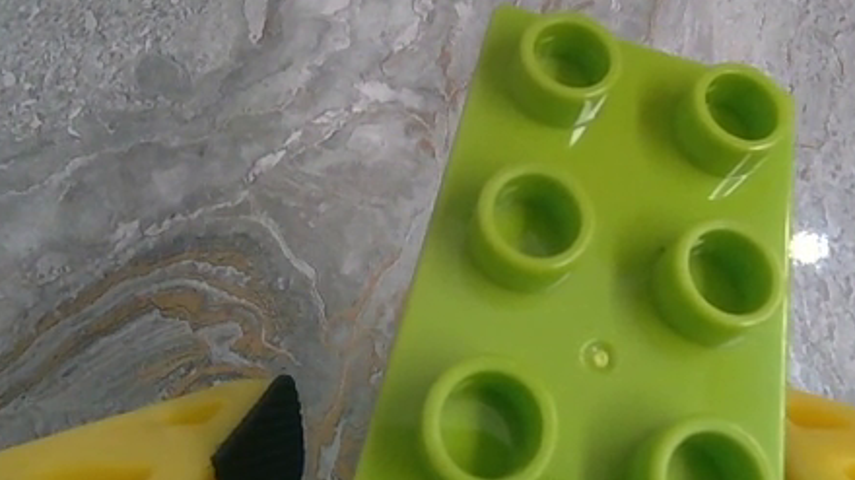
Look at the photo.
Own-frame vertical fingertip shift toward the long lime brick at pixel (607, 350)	up
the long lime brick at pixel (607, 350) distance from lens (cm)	6.7
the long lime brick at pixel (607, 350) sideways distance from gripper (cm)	0.9 right
